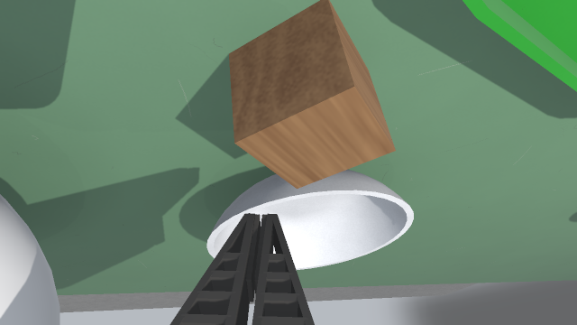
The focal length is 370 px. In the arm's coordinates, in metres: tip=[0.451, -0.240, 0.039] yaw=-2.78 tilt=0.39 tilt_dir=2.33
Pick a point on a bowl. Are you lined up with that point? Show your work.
Bowl: pixel (323, 217)
Spot straight below the gripper: (250, 110)
Error right in the picture: about 0.030 m
Error up in the picture: about -0.090 m
Picture right, in the arm's axes = (cos(yaw), sin(yaw)) = (cos(-2.78), sin(-2.78)) = (-0.935, -0.354)
Picture up, in the arm's axes = (-sin(yaw), cos(yaw)) = (0.354, -0.935)
Move = error right * picture right + error up * picture up = 0.030 * (-0.935, -0.354) + (-0.090) * (0.354, -0.935) = (-0.060, 0.074) m
Goal = tip + move = (0.451, -0.240) + (-0.060, 0.074) = (0.391, -0.166) m
Length of the move = sqrt((-0.060)^2 + 0.074^2) = 0.095 m
Lined up (within 0.02 m)? 0.095 >= 0.02, so no
